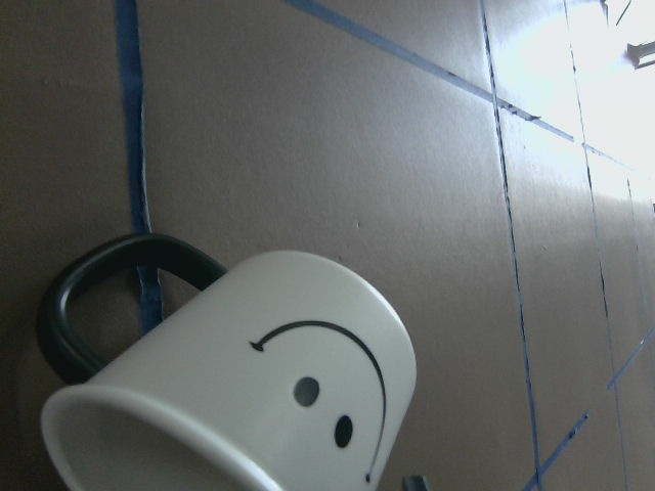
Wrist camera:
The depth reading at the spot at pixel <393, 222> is 0.329m.
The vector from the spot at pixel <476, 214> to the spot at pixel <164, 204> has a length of 0.309m.
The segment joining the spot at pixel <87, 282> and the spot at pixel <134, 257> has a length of 0.020m.
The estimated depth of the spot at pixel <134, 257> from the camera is 0.182m.
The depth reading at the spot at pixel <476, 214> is 0.431m.
